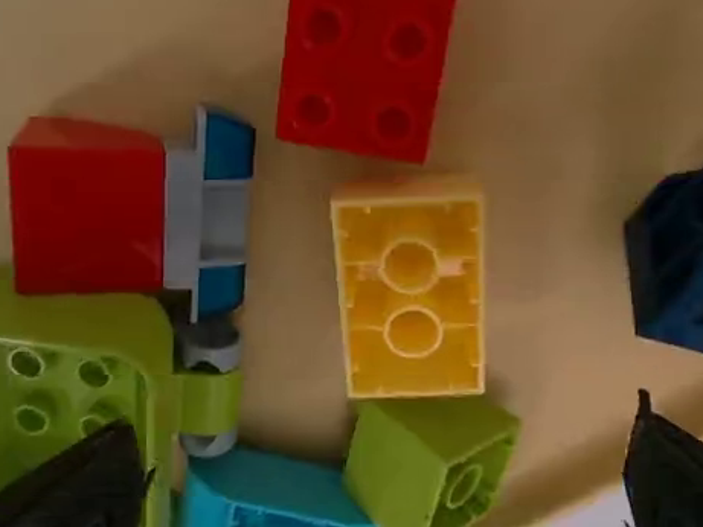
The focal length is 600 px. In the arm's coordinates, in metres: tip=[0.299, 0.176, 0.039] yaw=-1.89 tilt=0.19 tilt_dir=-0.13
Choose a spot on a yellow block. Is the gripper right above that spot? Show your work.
Yellow block: at (412, 344)
Going straight down, the gripper lands at: (390, 336)
Error right in the image: about 0.005 m
Error up in the image: about -0.002 m
Image right, in the arm's axes = (cos(yaw), sin(yaw)) = (cos(-1.89), sin(-1.89)) = (-0.314, -0.949)
Image up, in the arm's axes = (-sin(yaw), cos(yaw)) = (0.949, -0.314)
Move = error right * image right + error up * image up = 0.005 * (-0.314, -0.949) + (-0.002) * (0.949, -0.314) = (-0.003, -0.004) m
Target = tip + move = (0.299, 0.176) + (-0.003, -0.004) = (0.296, 0.172) m
Distance to move = sqrt((-0.003)^2 + (-0.004)^2) = 0.005 m
Lined up (within 0.02 m)? 0.005 < 0.02, so yes
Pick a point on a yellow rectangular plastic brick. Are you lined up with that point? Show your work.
Yellow rectangular plastic brick: at (412, 297)
Going straight down, the gripper lands at: (390, 336)
Error right in the image: about 0.004 m
Error up in the image: about 0.010 m
Image right, in the arm's axes = (cos(yaw), sin(yaw)) = (cos(-1.89), sin(-1.89)) = (-0.314, -0.949)
Image up, in the arm's axes = (-sin(yaw), cos(yaw)) = (0.949, -0.314)
Move = error right * image right + error up * image up = 0.004 * (-0.314, -0.949) + 0.010 * (0.949, -0.314) = (0.008, -0.007) m
Target = tip + move = (0.299, 0.176) + (0.008, -0.007) = (0.307, 0.169) m
Distance to move = sqrt(0.008^2 + (-0.007)^2) = 0.011 m
Lined up (within 0.02 m)? 0.011 < 0.02, so yes
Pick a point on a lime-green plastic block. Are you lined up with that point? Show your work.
Lime-green plastic block: at (409, 471)
Going straight down, the gripper lands at: (390, 336)
Error right in the image: about 0.004 m
Error up in the image: about -0.034 m
Image right, in the arm's axes = (cos(yaw), sin(yaw)) = (cos(-1.89), sin(-1.89)) = (-0.314, -0.949)
Image up, in the arm's axes = (-sin(yaw), cos(yaw)) = (0.949, -0.314)
Move = error right * image right + error up * image up = 0.004 * (-0.314, -0.949) + (-0.034) * (0.949, -0.314) = (-0.034, 0.007) m
Target = tip + move = (0.299, 0.176) + (-0.034, 0.007) = (0.265, 0.183) m
Distance to move = sqrt((-0.034)^2 + 0.007^2) = 0.035 m
Lined up (within 0.02 m)? 0.035 >= 0.02, so no
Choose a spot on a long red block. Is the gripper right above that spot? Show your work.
Long red block: at (372, 31)
Going straight down, the gripper lands at: (390, 336)
Error right in the image: about -0.004 m
Error up in the image: about 0.066 m
Image right, in the arm's axes = (cos(yaw), sin(yaw)) = (cos(-1.89), sin(-1.89)) = (-0.314, -0.949)
Image up, in the arm's axes = (-sin(yaw), cos(yaw)) = (0.949, -0.314)
Move = error right * image right + error up * image up = -0.004 * (-0.314, -0.949) + 0.066 * (0.949, -0.314) = (0.064, -0.017) m
Target = tip + move = (0.299, 0.176) + (0.064, -0.017) = (0.363, 0.159) m
Distance to move = sqrt(0.064^2 + (-0.017)^2) = 0.066 m
Lined up (within 0.02 m)? 0.066 >= 0.02, so no
